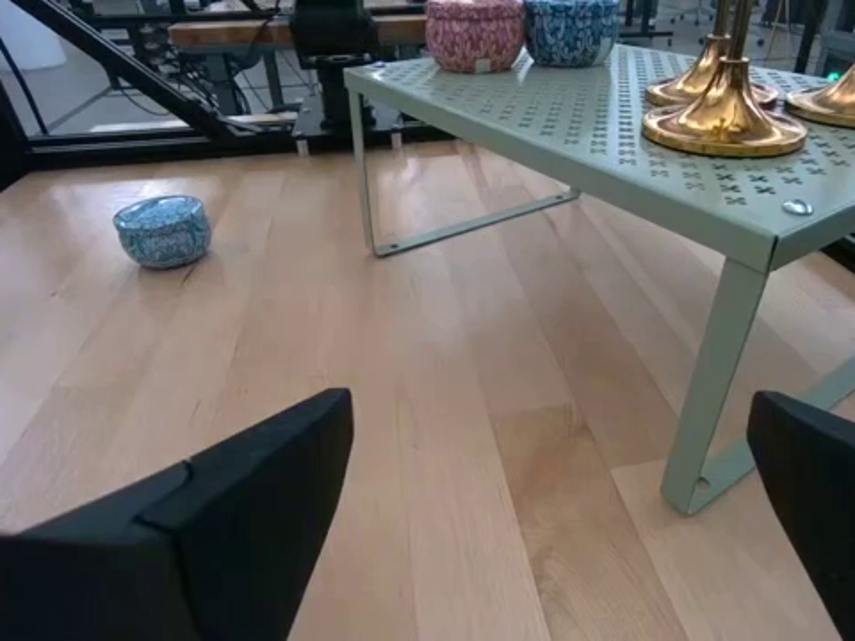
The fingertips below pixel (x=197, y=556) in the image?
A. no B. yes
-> A
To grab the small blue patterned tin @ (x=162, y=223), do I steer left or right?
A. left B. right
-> A
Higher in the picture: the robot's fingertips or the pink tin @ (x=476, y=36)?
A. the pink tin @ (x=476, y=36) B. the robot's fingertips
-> A
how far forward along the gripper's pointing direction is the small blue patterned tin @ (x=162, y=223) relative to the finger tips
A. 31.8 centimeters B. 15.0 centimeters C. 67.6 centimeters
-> A
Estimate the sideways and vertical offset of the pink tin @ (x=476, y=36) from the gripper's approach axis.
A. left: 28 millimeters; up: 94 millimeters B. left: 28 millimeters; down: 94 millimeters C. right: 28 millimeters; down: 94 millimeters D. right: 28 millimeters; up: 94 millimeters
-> A
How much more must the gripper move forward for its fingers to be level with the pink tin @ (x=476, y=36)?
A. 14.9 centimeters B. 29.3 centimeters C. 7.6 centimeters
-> B
